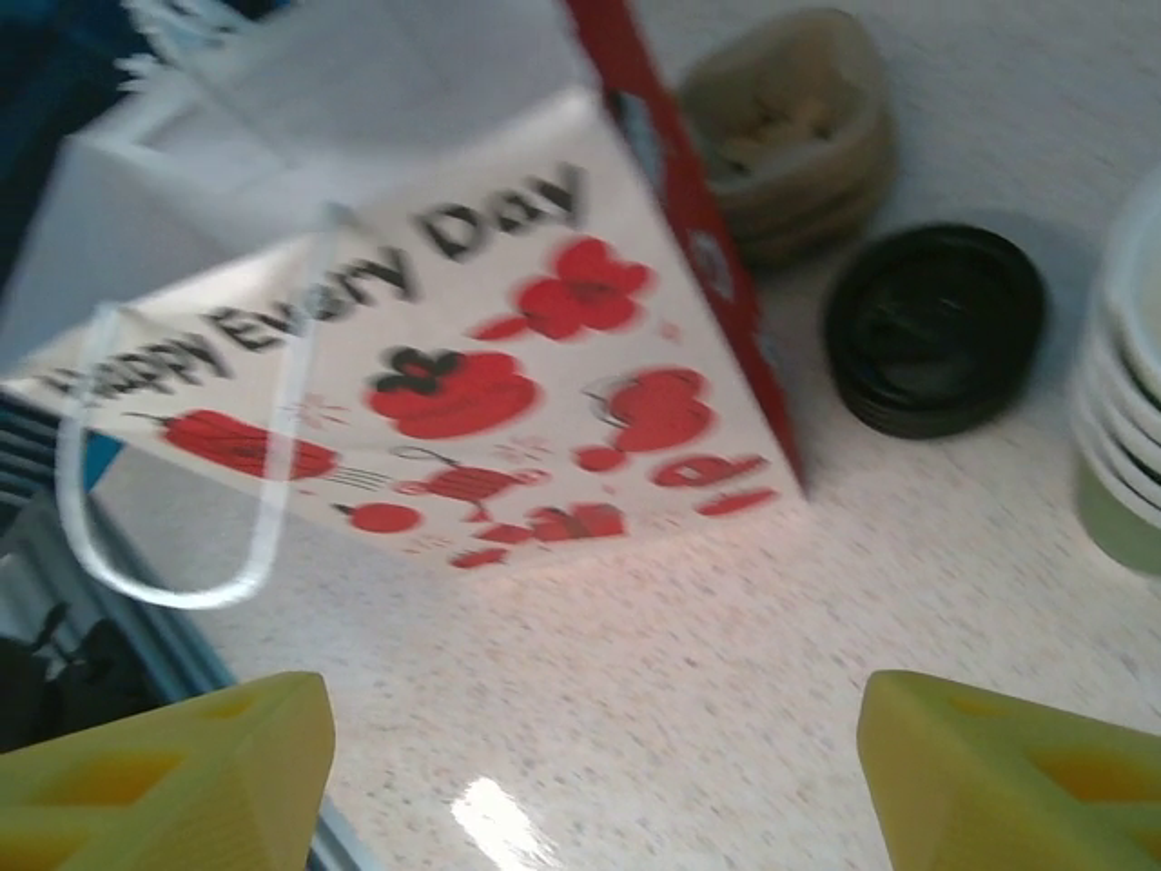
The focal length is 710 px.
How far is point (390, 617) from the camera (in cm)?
44.5
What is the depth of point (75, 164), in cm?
25.9
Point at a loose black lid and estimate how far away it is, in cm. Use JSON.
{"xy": [933, 329], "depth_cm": 32.1}
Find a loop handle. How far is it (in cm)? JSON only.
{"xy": [173, 492], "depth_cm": 59.3}
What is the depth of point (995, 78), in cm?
40.3
